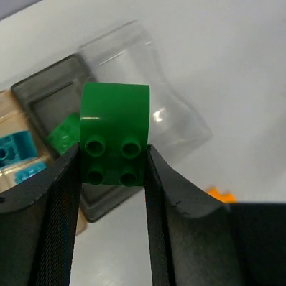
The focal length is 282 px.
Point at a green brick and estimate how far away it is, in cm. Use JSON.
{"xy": [115, 121], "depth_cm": 12.7}
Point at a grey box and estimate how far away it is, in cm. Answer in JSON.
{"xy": [48, 101], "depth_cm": 35.2}
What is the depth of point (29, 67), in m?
0.358
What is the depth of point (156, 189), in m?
0.091
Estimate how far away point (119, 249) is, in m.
0.334
